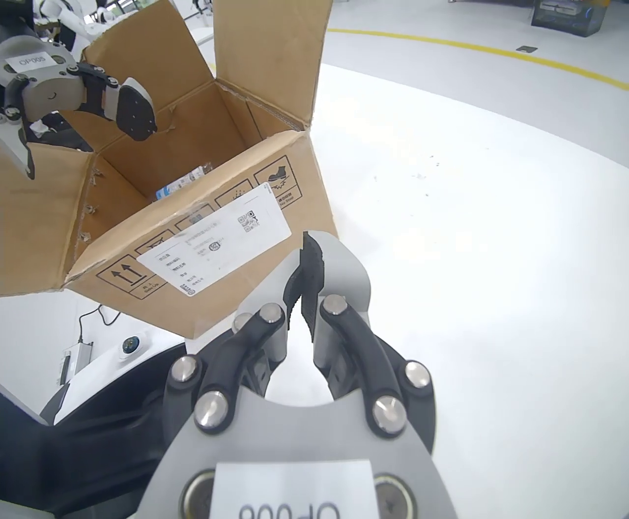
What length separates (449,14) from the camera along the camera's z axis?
2126 millimetres

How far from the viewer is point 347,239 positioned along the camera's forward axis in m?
0.32

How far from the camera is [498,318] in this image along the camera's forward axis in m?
0.22

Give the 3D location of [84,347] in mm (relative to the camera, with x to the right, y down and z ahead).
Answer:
(-1115, 475, 1154)

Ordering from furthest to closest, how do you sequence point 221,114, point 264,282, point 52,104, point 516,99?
point 516,99, point 221,114, point 52,104, point 264,282

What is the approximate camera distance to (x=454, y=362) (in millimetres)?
212

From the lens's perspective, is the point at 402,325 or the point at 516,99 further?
the point at 516,99

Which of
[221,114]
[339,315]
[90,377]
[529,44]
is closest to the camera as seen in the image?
[339,315]

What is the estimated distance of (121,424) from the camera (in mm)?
561

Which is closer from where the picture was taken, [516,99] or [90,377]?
[90,377]

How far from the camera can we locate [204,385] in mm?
63

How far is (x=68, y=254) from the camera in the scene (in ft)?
0.68

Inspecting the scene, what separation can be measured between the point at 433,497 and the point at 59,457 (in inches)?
29.50

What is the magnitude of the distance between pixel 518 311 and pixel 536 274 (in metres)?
0.05

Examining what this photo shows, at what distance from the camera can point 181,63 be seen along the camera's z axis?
31.3 cm

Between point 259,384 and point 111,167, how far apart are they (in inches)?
17.07

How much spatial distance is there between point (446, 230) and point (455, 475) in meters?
0.24

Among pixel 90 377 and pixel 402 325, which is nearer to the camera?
pixel 402 325

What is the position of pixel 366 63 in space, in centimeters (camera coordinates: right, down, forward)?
(56.0, -168.3, 199.1)

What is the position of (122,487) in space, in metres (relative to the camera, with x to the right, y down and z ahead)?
(-0.400, 0.518, 0.474)

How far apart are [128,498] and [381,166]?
0.85 metres

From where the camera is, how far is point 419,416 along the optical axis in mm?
60

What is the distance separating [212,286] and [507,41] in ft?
8.99
